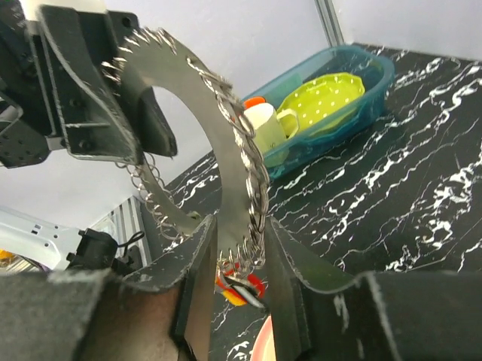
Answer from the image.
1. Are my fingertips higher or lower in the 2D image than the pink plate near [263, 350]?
higher
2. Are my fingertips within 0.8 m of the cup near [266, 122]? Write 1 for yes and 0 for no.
1
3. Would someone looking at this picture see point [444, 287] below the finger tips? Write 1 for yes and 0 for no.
1
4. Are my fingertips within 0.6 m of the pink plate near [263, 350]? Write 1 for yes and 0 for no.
1
